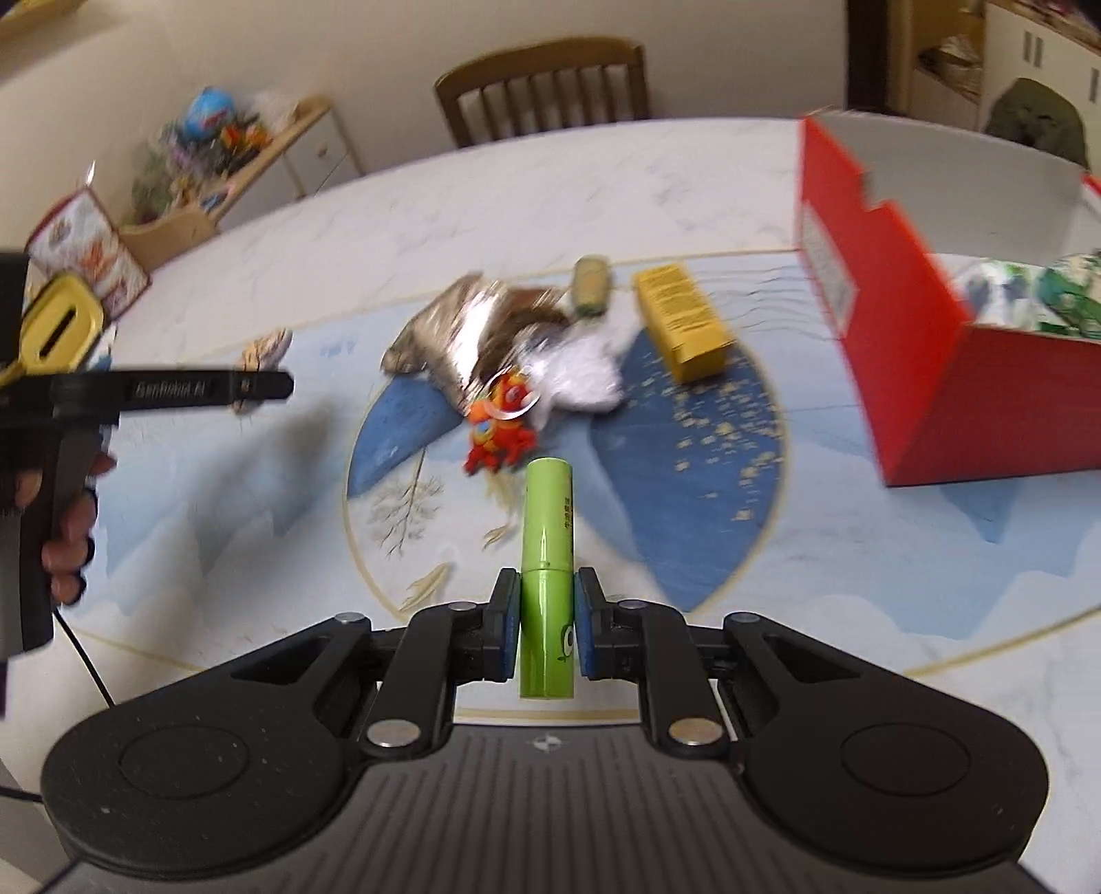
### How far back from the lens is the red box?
156mm

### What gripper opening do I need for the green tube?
14mm

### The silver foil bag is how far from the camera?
293mm

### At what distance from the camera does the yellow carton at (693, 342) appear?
251mm

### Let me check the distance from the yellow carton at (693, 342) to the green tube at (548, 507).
145mm

